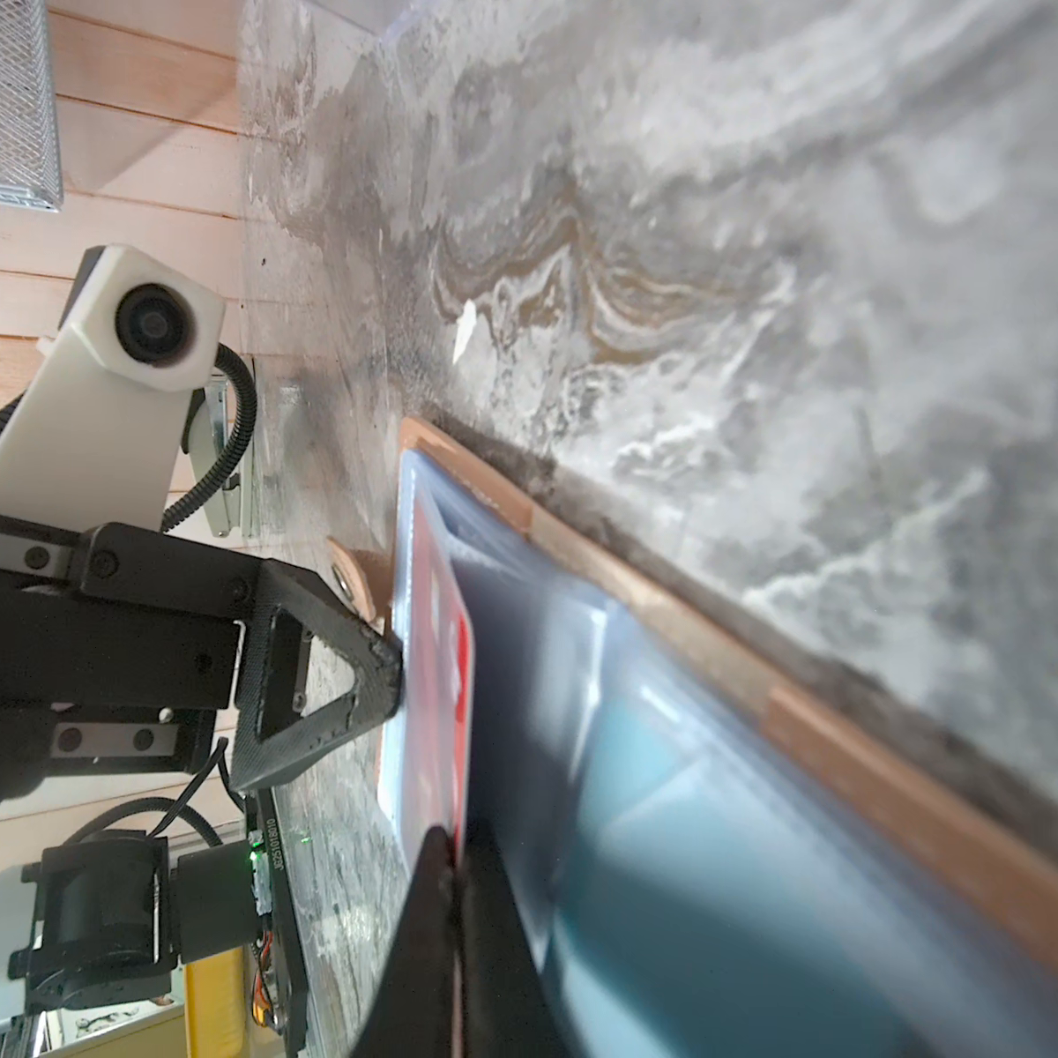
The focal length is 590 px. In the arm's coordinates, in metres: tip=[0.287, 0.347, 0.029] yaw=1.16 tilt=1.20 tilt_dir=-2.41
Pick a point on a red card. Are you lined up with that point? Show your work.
Red card: pixel (444, 631)
Spot straight below the gripper: (537, 832)
Error right in the picture ≈ -0.012 m
Error up in the picture ≈ 0.032 m
Picture right, in the arm's axes = (cos(yaw), sin(yaw)) = (cos(1.16), sin(1.16)) = (0.399, 0.917)
Picture up, in the arm's axes = (-sin(yaw), cos(yaw)) = (-0.917, 0.399)
Move = error right × picture right + error up × picture up = -0.012 × (0.399, 0.917) + 0.032 × (-0.917, 0.399) = (-0.034, 0.002) m
New position = tip + move = (0.287, 0.347) + (-0.034, 0.002) = (0.253, 0.349) m
Distance to move = √((-0.034)² + 0.002²) = 0.034 m
Lined up (within 0.02 m)? 0.034 ≥ 0.02, so no
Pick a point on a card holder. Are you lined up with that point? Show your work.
Card holder: pixel (655, 596)
Spot straight below the gripper: (537, 832)
Error right in the picture ≈ 0.029 m
Error up in the picture ≈ 0.043 m
Picture right, in the arm's axes = (cos(yaw), sin(yaw)) = (cos(1.16), sin(1.16)) = (0.399, 0.917)
Picture up, in the arm's axes = (-sin(yaw), cos(yaw)) = (-0.917, 0.399)
Move = error right × picture right + error up × picture up = 0.029 × (0.399, 0.917) + 0.043 × (-0.917, 0.399) = (-0.028, 0.044) m
New position = tip + move = (0.287, 0.347) + (-0.028, 0.044) = (0.259, 0.391) m
Distance to move = √((-0.028)² + 0.044²) = 0.052 m
Lined up (within 0.02 m)? 0.052 ≥ 0.02, so no
